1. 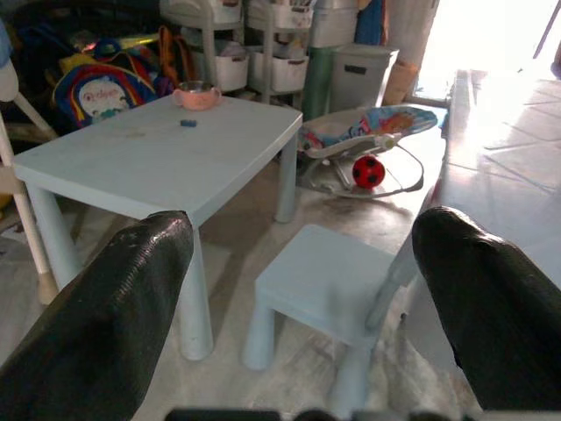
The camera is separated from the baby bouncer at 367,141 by 1.451 metres.
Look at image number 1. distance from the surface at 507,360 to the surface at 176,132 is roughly 1.007 metres
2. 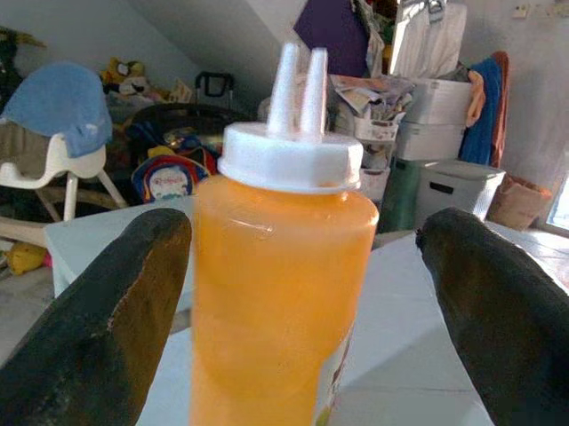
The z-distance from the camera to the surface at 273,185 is 0.088 metres.
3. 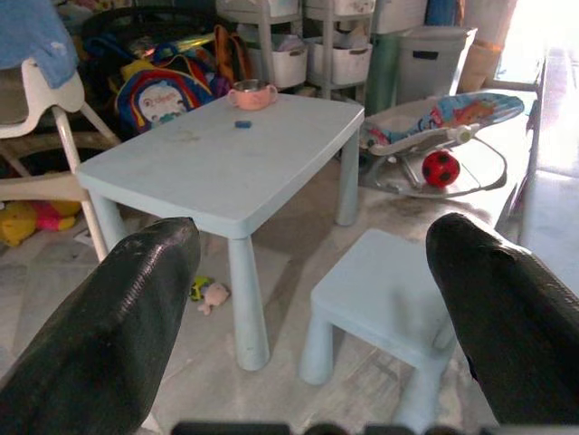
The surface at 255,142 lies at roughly 0.950 metres from the camera.
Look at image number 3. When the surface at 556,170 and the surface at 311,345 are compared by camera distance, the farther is the surface at 311,345.
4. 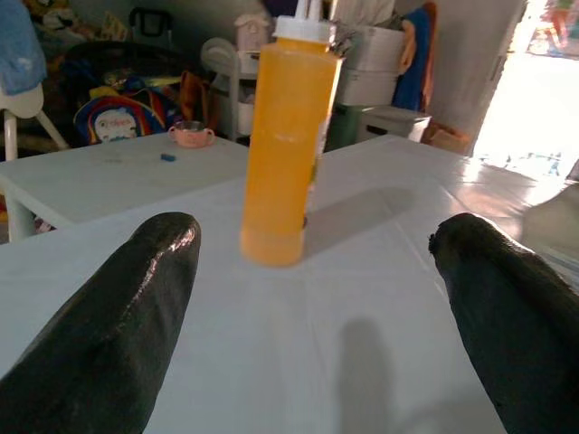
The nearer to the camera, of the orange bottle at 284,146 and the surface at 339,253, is the orange bottle at 284,146.
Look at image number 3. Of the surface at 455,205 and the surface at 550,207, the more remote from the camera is the surface at 455,205.
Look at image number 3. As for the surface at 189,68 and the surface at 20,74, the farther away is the surface at 189,68.
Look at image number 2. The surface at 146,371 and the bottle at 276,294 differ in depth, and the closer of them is the surface at 146,371.
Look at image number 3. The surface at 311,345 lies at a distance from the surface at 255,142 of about 0.516 metres.
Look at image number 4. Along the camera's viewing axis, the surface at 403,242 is 0.352 metres out.
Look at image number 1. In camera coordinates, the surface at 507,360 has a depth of 0.065 metres.
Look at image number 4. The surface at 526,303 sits 0.068 metres from the camera.
